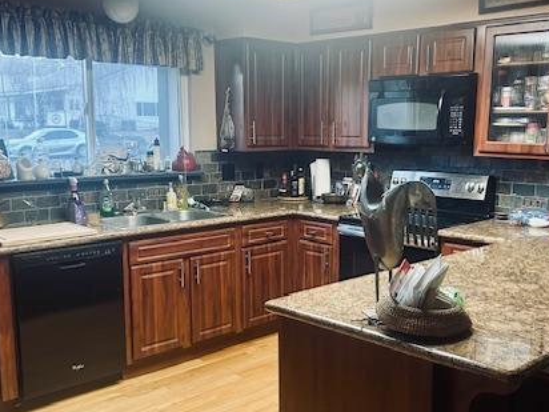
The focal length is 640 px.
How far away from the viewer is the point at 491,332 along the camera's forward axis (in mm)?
1776

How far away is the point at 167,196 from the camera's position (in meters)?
4.42

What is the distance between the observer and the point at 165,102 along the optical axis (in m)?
4.56

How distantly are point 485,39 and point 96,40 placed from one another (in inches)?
90.3

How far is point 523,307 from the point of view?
2022 mm

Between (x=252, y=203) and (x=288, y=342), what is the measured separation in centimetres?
268

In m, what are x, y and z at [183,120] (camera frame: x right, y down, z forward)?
(-0.64, -0.60, 4.57)

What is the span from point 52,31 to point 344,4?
1.93 m

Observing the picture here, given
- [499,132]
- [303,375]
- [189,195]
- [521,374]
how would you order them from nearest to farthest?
[521,374] < [303,375] < [499,132] < [189,195]

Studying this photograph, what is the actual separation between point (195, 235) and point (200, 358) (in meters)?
0.80

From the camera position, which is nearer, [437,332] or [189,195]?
[437,332]

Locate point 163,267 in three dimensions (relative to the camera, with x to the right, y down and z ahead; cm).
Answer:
(-65, 36, 374)

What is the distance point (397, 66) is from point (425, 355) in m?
2.84

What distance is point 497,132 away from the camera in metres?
3.68

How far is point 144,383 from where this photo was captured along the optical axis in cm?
364

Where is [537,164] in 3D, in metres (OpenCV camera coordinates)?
(1.56, -0.24, 3.78)

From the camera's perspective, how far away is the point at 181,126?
4576mm

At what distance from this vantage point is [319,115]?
15.5 ft

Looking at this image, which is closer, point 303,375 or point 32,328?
point 303,375

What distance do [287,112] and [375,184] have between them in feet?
9.88

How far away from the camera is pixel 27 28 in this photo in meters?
3.65

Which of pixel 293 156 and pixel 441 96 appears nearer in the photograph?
pixel 441 96

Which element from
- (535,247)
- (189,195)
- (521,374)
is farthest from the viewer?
(189,195)
